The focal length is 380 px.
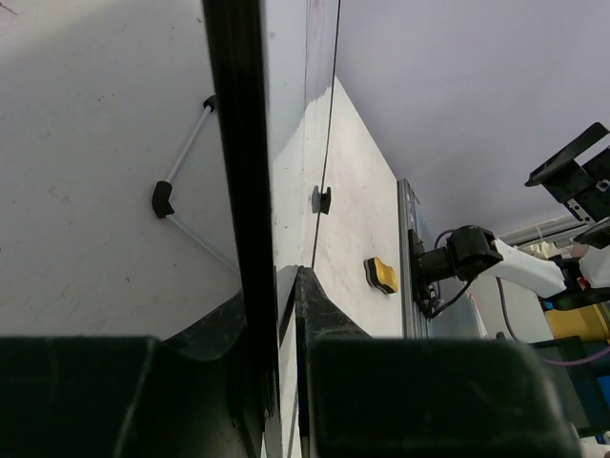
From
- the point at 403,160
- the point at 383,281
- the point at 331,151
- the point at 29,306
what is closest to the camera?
the point at 29,306

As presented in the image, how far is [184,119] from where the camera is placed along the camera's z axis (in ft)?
0.992

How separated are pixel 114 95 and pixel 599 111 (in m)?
0.936

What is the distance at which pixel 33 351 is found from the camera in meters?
0.034

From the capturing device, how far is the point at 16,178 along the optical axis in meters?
0.179

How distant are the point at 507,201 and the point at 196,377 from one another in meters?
1.061

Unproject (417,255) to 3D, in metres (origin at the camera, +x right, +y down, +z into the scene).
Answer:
(0.239, 0.045, 0.744)

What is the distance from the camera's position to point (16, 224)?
17.2cm

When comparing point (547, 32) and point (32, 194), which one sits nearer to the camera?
point (32, 194)

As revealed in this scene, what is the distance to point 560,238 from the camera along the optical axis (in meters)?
0.929

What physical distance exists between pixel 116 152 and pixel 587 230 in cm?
52.8

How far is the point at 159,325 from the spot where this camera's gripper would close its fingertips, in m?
0.108

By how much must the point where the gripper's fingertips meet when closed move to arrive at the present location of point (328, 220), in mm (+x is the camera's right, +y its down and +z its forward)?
(44, -31, 325)

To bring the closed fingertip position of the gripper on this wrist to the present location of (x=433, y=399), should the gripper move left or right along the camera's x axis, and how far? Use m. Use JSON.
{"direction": "right", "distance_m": 0.017}

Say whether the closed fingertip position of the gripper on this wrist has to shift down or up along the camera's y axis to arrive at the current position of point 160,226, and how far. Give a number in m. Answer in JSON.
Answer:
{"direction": "up", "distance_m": 0.021}

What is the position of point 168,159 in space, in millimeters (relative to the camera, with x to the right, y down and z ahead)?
(-94, -53, 271)

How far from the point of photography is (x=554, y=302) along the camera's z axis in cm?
76.0

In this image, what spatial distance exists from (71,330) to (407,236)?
2.218ft

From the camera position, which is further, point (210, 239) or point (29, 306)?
point (210, 239)

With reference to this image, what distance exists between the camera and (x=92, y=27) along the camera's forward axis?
252 millimetres

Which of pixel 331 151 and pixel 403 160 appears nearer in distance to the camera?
pixel 331 151

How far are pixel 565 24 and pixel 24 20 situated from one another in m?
0.849

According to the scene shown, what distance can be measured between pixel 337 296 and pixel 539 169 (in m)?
0.340

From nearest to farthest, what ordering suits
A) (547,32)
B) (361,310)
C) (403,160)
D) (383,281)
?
(361,310) → (383,281) → (547,32) → (403,160)

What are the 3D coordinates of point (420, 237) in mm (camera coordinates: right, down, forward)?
(292, 11, 886)

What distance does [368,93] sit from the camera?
0.825m

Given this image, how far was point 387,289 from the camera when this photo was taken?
1.786 feet
